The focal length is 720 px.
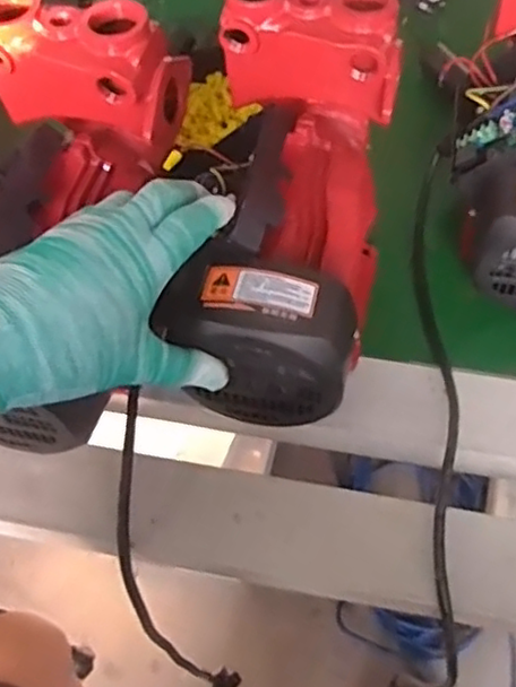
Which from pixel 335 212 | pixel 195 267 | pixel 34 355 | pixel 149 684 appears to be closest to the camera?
pixel 34 355

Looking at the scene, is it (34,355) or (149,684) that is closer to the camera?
(34,355)

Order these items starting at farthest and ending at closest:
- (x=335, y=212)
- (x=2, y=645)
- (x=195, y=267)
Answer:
1. (x=2, y=645)
2. (x=335, y=212)
3. (x=195, y=267)

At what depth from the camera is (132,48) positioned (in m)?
0.434

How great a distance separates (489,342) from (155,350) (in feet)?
0.987

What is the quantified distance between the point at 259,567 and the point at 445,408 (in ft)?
0.546

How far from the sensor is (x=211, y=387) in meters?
0.441

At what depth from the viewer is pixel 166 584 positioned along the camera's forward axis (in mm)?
1185

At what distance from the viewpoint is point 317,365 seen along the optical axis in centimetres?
43.3

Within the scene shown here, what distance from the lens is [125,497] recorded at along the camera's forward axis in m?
0.494

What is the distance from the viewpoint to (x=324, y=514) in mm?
475

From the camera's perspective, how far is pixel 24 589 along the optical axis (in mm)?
1237

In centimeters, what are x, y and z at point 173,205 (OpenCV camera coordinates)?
(-4.8, -8.0, 41.2)

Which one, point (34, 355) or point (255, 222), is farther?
point (255, 222)

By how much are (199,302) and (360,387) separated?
0.518ft

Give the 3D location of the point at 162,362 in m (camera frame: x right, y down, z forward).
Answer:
(-0.054, 0.010, 0.423)

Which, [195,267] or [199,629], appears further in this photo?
[199,629]

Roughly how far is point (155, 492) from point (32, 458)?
0.096 metres

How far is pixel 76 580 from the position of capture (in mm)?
1216

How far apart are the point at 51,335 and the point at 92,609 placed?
0.933m

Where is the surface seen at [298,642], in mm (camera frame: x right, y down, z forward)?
(64, 450, 1135)

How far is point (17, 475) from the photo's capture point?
52.6cm

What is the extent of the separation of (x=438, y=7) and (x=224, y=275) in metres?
0.483
